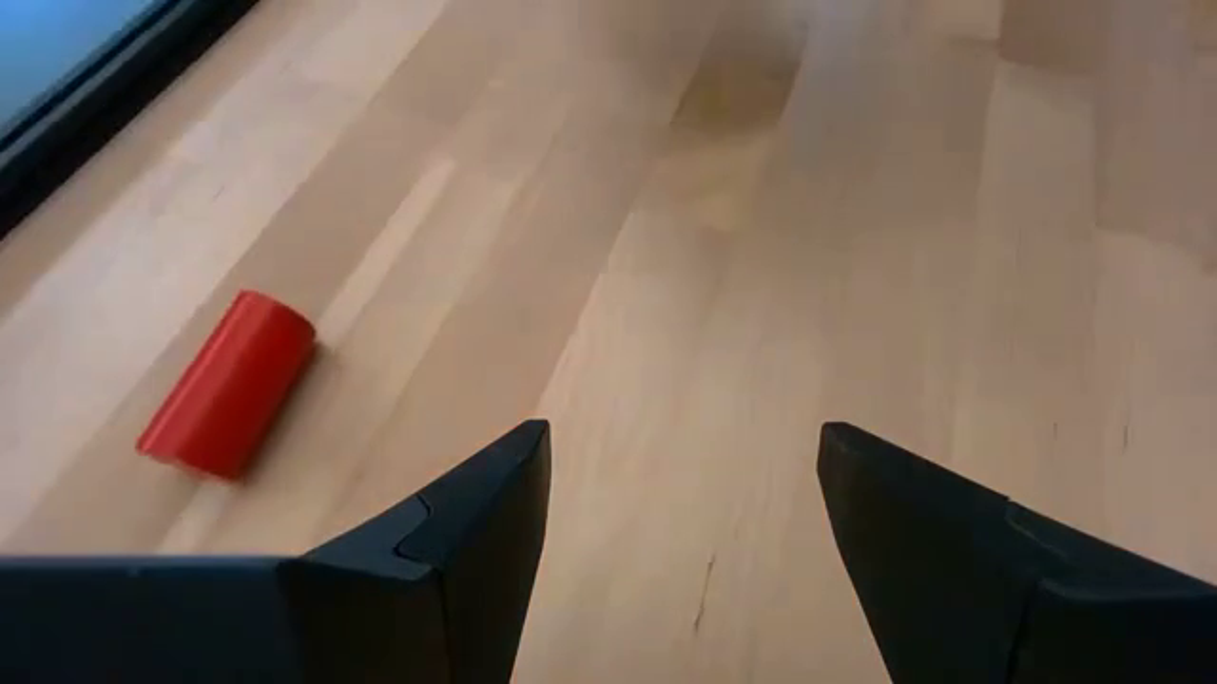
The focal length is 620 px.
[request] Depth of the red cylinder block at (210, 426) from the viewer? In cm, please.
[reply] 18.9 centimeters
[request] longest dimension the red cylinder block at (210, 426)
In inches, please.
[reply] 2.3 inches
